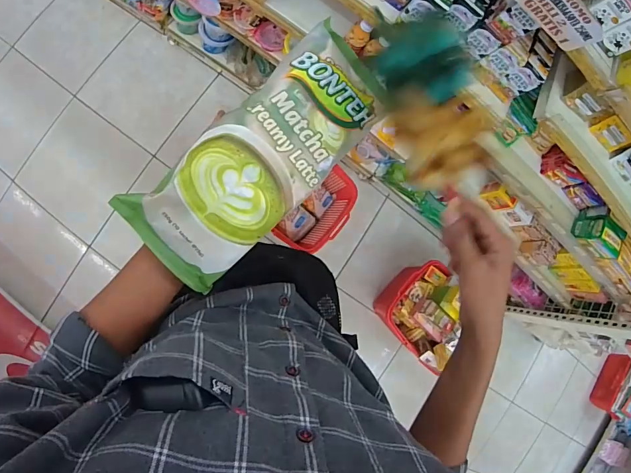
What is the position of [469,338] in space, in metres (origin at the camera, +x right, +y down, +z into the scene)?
(0.152, 0.102, 0.372)

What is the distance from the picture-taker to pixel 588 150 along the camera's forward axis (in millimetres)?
636

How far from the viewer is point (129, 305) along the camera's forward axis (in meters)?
0.353

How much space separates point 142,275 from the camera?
1.214 ft

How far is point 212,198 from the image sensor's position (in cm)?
33.2

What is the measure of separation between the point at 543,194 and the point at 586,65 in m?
0.474

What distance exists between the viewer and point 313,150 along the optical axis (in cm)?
36.3

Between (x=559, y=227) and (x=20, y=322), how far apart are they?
1.429 metres

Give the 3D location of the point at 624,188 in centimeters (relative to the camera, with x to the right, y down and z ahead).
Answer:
(65.8, -7.5, 67.3)

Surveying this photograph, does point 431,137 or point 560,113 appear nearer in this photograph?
point 431,137

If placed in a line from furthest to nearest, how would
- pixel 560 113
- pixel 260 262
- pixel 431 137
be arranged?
pixel 560 113 > pixel 260 262 > pixel 431 137

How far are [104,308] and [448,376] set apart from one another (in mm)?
351

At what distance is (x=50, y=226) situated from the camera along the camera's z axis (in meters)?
1.119

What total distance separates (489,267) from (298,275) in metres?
0.216

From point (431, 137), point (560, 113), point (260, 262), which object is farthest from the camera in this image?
point (560, 113)

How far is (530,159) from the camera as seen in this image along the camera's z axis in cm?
87.1

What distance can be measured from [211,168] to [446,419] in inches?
13.71

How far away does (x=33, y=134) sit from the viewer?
1.078 m

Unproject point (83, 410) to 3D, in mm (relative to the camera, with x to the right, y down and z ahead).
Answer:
(-128, 105, 191)

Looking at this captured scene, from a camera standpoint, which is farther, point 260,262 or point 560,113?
point 560,113

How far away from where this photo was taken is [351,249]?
1.407 m

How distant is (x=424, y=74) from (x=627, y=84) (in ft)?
1.346
